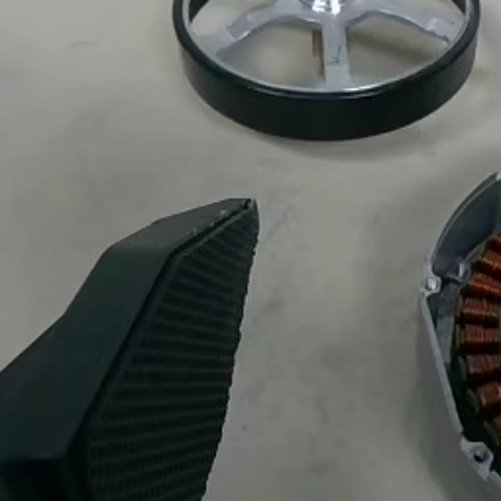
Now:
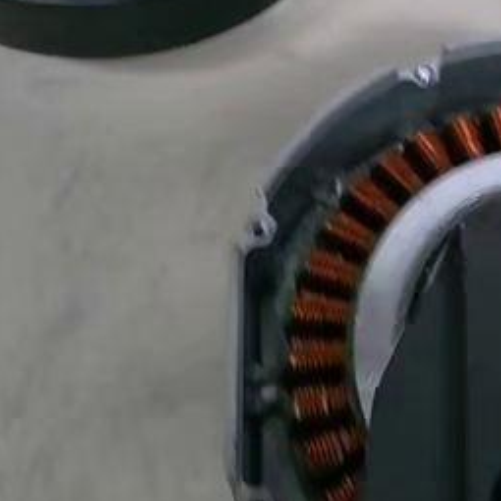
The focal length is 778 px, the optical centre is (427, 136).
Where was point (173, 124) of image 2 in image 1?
[353, 190]
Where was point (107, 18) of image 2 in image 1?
[324, 110]
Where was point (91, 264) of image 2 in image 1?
[293, 271]
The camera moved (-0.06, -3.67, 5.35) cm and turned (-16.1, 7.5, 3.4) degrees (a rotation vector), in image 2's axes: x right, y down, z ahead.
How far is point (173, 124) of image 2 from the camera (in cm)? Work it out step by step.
In image 1: (353, 190)
Lens distortion: small
Corrected for the turn = (353, 190) rotated by (16.1, -7.5, -3.4) degrees = (242, -25)
Parallax in y = -25 - 124 = -149 px
Pixels from centre = -25 - 136 = -161 px
Depth = (focal length * move down - pixels from centre * move ahead) / parallax = (778 * (-3.67) - (-161) * 5.35) / (-149) = (-2855.26 - (-861.35)) / (-149) = -1993.91 / (-149) = 13.4 cm
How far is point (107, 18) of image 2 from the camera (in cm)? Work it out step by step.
In image 1: (324, 110)
Lens distortion: small
Corrected for the turn = (324, 110) rotated by (16.1, -7.5, -3.4) degrees = (201, -111)
Parallax in y = -111 - 18 = -129 px
Pixels from centre = -111 - 136 = -247 px
Depth = (focal length * move down - pixels from centre * move ahead) / parallax = (778 * (-3.67) - (-247) * 5.35) / (-129) = (-2855.26 - (-1321.45)) / (-129) = -1533.81 / (-129) = 11.9 cm
